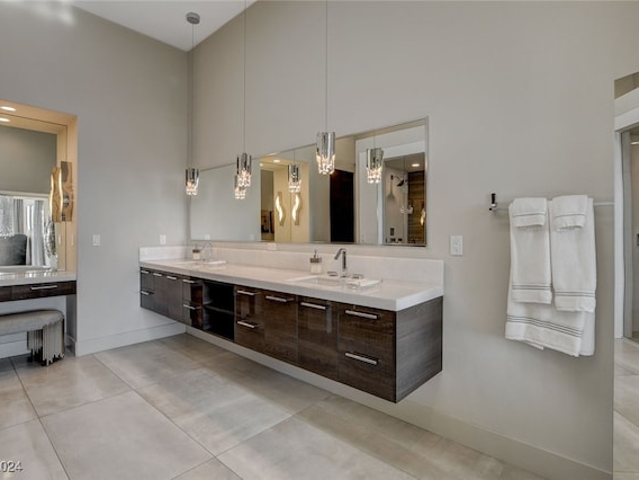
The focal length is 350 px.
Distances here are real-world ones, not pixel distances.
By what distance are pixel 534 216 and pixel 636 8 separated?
3.35 feet

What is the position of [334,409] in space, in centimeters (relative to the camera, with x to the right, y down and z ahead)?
(11, 123, 254)

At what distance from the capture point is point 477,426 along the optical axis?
207 centimetres

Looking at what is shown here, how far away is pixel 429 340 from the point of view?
2.08 metres

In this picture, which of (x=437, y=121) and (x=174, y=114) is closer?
(x=437, y=121)

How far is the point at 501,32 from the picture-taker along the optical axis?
6.50ft

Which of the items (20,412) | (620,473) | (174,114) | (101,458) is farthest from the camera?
(174,114)

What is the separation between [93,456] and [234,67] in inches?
141

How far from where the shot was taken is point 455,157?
7.10ft

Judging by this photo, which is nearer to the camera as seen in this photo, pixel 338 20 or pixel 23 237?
pixel 338 20

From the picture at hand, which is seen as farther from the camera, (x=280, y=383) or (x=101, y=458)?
(x=280, y=383)

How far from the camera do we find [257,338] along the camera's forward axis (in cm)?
252

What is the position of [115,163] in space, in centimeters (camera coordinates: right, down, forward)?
(-226, -84, 384)

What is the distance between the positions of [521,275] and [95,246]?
3922mm

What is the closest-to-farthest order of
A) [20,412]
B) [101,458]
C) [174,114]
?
[101,458]
[20,412]
[174,114]

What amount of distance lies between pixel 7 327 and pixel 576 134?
14.6 ft

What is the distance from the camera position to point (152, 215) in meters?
4.15

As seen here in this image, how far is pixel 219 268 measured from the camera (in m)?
3.33

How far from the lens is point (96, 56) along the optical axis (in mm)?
3692

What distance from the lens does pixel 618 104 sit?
1628 millimetres

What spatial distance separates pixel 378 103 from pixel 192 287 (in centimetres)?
222

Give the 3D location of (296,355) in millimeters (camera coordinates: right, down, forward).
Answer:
(-149, 747, 2251)

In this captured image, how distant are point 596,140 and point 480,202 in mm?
597
